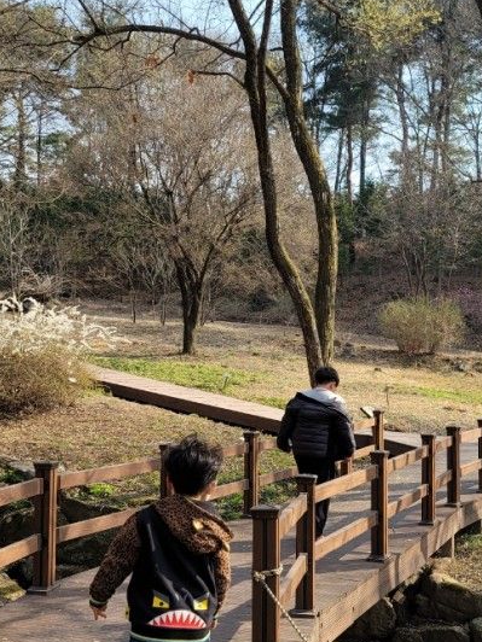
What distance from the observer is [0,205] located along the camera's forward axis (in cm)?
3050

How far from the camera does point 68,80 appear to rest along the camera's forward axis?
643 inches

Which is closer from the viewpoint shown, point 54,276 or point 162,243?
point 162,243

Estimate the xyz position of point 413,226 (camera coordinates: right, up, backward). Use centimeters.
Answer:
(674, 369, -3535)

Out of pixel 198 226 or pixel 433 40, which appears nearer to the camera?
pixel 198 226

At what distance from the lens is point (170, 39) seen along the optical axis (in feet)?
86.4

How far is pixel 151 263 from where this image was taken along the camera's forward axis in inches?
1193

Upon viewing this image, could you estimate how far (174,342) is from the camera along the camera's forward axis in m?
28.5

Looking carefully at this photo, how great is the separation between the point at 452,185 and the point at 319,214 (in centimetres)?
1661

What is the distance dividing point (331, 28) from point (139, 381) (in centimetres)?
2660

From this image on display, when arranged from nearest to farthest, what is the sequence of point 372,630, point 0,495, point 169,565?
point 169,565, point 0,495, point 372,630

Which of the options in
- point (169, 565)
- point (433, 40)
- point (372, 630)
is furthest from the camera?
point (433, 40)

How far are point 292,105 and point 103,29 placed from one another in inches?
98.0

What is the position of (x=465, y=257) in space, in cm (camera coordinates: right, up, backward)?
(982, 277, -3938)

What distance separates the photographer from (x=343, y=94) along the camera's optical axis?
140ft

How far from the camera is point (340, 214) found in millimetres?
43236

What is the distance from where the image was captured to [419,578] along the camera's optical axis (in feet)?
29.7

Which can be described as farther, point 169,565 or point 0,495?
point 0,495

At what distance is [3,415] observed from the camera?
12787mm

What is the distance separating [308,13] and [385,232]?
9.93 metres

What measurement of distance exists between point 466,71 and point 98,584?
3497cm

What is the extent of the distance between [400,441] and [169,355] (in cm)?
1215

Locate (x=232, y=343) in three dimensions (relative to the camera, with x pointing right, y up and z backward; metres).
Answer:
(-0.27, -0.75, -30.09)
